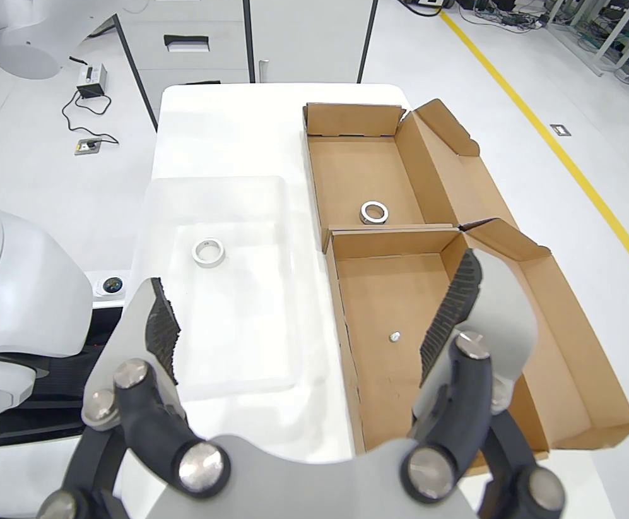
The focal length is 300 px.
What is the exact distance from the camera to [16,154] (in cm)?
156.1

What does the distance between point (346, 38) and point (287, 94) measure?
377 millimetres

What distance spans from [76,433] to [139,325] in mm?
795

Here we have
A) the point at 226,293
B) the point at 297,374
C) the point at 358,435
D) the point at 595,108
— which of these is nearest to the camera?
the point at 358,435

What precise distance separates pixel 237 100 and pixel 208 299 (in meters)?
0.506

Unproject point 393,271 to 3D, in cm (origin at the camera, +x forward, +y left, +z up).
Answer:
(50.2, -12.7, -2.1)

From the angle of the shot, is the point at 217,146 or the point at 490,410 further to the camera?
the point at 217,146

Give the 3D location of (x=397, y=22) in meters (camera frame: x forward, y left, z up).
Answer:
(2.759, -0.757, 2.216)

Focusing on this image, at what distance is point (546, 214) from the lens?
62.96 inches

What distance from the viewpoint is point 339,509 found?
51 millimetres

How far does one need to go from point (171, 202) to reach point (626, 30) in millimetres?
4682

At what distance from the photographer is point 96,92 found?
1873 mm

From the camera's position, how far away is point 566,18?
3.142m

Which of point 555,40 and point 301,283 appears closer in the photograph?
point 301,283

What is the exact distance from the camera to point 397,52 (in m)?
2.447

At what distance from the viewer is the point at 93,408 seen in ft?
0.250

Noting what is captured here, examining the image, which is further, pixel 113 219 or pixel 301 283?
pixel 113 219

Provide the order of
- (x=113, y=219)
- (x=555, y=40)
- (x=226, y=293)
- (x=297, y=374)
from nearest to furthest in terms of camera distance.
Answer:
(x=297, y=374) < (x=226, y=293) < (x=113, y=219) < (x=555, y=40)

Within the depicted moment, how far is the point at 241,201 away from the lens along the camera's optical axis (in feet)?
1.682

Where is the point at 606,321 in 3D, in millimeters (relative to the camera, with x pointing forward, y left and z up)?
(1290, -1334, -285)

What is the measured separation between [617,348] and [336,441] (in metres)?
1.572

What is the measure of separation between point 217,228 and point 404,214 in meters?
0.336

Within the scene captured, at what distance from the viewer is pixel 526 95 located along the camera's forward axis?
7.375 feet
